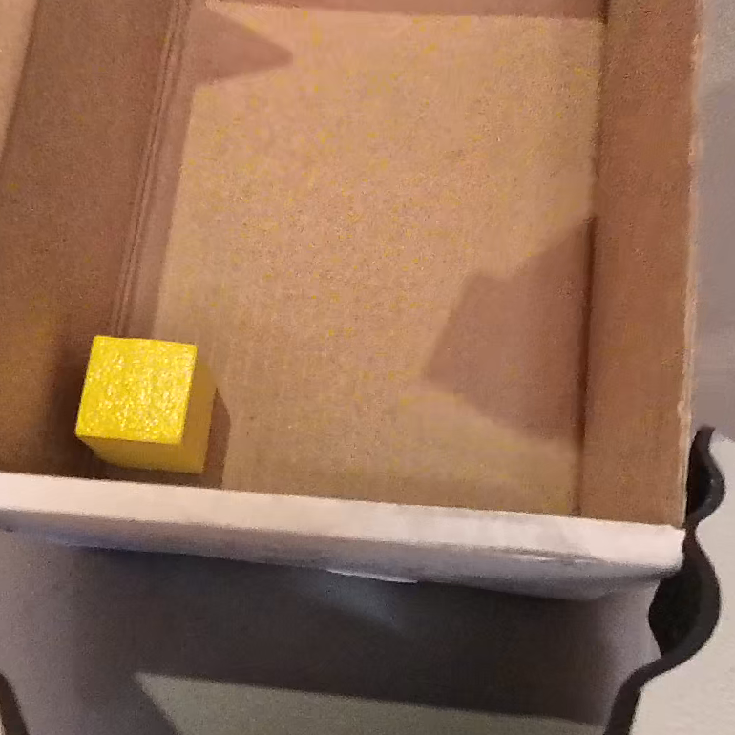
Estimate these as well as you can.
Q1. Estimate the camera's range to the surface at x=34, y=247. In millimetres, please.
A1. about 134 millimetres

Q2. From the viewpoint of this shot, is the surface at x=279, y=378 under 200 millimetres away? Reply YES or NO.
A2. YES

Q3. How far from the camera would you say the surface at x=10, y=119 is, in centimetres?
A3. about 12.8 centimetres

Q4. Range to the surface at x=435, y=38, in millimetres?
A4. about 198 millimetres

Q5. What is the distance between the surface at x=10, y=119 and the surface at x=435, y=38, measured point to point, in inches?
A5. about 4.2 inches

